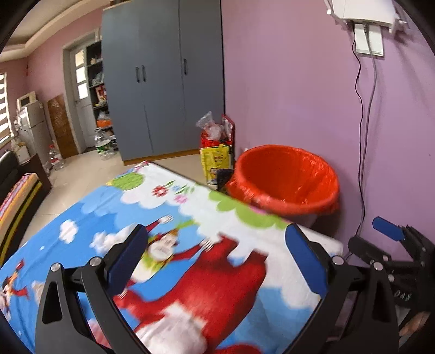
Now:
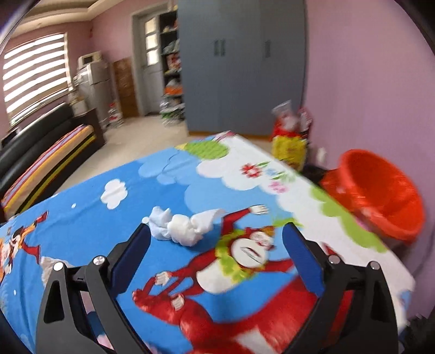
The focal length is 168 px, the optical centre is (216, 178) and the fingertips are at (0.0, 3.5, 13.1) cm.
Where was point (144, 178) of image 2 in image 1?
[86, 215]
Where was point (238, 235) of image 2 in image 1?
[152, 240]
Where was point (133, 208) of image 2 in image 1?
[82, 239]
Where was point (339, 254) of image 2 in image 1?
[234, 239]
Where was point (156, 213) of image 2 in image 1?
[98, 236]
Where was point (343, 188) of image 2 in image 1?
[237, 185]
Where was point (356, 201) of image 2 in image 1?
[247, 194]
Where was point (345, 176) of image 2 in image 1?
[239, 174]
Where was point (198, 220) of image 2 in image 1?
[120, 234]
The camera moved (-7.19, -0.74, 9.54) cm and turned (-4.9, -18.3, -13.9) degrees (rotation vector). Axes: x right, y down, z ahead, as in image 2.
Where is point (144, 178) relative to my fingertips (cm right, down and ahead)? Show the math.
Same point in image 1: (86, 215)
Lens distortion: too large to triangulate
Estimated depth ≈ 30.9 cm
Right of the camera ≈ -14.3 cm
Down from the camera ≈ -0.1 cm
From the fingertips = (right, down, depth) − fingertips = (-14.3, -0.1, 30.9) − (0.0, 3.5, 13.1) = (-14.3, -3.6, 17.8) cm
Between the fingers? no
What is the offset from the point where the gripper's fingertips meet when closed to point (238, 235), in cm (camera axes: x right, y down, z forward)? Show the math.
Same point in image 1: (152, 240)
Lens distortion: too large to triangulate
Estimated depth ≈ 20.7 cm
Right of the camera ≈ 2.8 cm
Down from the camera ≈ 7.4 cm
From the fingertips = (right, down, depth) − fingertips = (2.8, 7.4, 20.7) − (0.0, 3.5, 13.1) = (2.8, 3.9, 7.6) cm
Between the fingers? no
